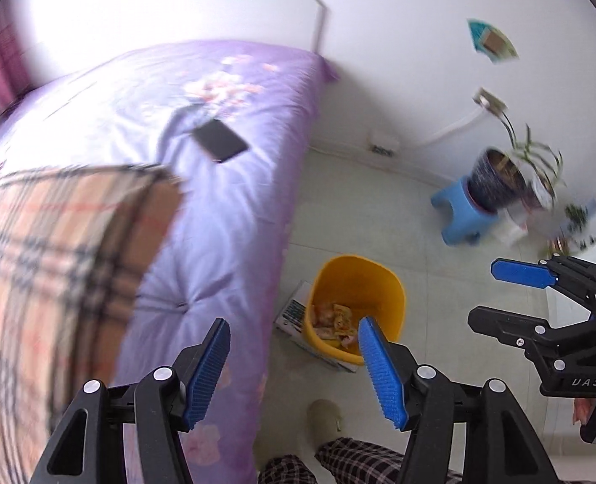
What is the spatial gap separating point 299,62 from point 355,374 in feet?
3.453

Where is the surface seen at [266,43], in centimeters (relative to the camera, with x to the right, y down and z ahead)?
(-11.6, -74.9, 75.4)

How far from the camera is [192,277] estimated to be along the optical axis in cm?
38.9

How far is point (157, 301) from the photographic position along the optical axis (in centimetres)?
36.7

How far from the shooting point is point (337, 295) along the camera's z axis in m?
0.698

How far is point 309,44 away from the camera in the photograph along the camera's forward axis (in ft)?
2.435

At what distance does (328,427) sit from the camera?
0.630m

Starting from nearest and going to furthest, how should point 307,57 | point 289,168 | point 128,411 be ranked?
point 128,411 → point 289,168 → point 307,57

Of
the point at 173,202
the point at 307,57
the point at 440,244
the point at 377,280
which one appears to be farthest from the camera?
the point at 440,244

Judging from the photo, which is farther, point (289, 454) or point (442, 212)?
point (442, 212)

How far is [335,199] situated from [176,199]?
3.198 ft

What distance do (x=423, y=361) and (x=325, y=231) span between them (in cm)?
63.6

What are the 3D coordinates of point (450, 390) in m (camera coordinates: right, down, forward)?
(0.049, 0.046, 0.061)

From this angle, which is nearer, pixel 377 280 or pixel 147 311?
pixel 147 311

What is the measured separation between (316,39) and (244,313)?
0.922 m

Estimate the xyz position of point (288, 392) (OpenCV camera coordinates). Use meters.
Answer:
(-0.030, 0.477, 0.720)

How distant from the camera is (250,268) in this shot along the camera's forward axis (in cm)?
39.9

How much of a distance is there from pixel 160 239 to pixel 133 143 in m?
0.551

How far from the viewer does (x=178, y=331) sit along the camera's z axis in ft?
1.133

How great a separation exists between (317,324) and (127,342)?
0.485 metres

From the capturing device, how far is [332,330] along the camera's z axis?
25.97 inches

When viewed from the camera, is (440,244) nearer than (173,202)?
No

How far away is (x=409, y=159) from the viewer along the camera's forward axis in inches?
45.13
